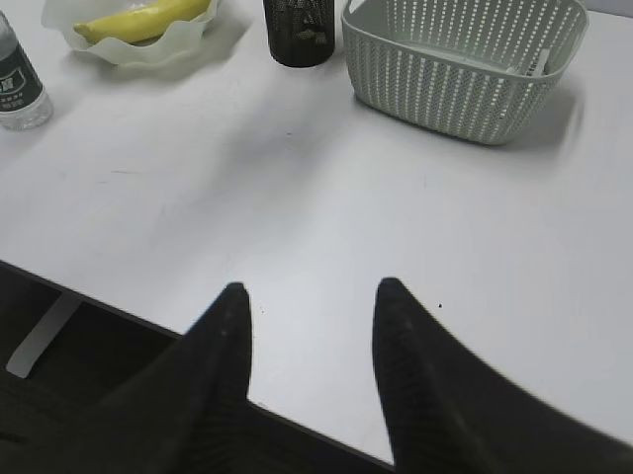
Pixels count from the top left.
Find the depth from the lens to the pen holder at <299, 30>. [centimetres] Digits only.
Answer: 51.0
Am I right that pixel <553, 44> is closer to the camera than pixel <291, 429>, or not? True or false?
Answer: false
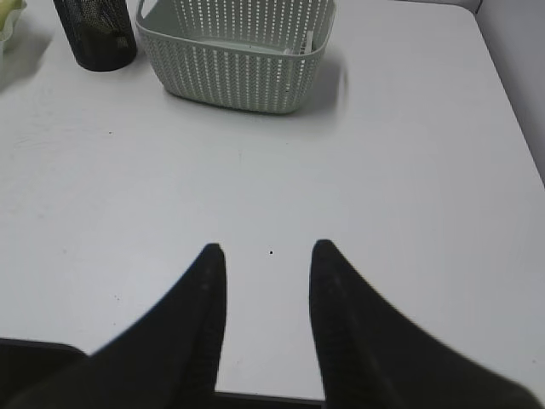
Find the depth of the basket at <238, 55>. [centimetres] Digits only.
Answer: 40.5
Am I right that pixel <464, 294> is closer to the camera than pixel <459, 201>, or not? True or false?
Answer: true
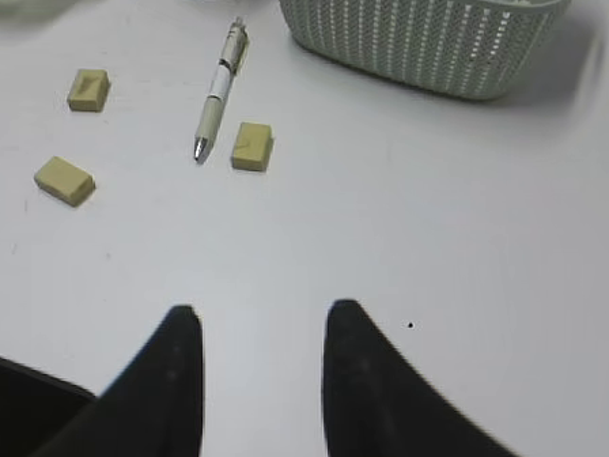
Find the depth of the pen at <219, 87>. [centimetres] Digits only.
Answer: 46.1
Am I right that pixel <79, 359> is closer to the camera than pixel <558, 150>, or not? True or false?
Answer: true
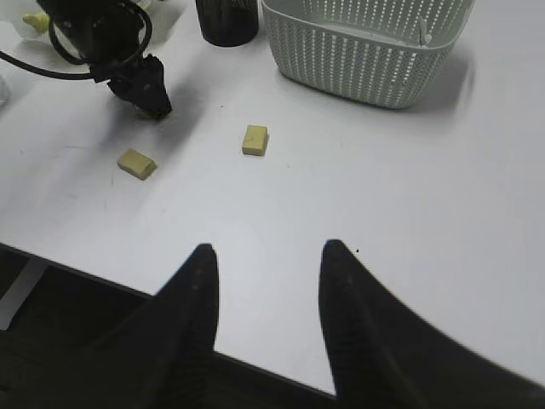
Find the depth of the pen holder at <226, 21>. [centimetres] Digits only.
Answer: 50.4
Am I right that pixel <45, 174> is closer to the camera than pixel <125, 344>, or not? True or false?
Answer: false
